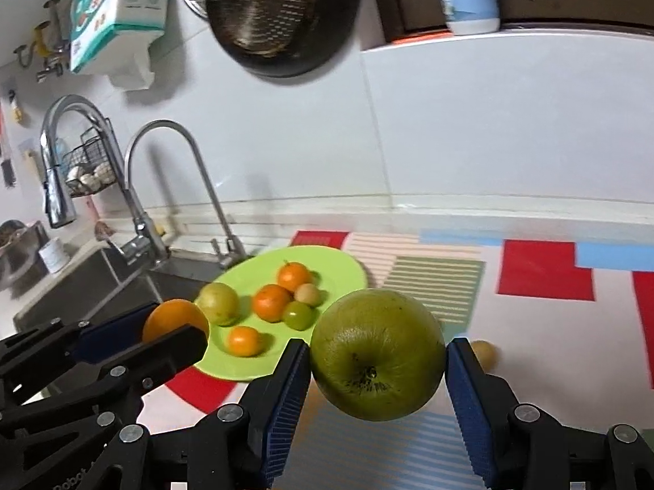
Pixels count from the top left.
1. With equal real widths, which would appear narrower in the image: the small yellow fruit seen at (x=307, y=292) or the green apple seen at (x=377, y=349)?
the small yellow fruit
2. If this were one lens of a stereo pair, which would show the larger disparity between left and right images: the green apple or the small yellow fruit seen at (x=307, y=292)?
the green apple
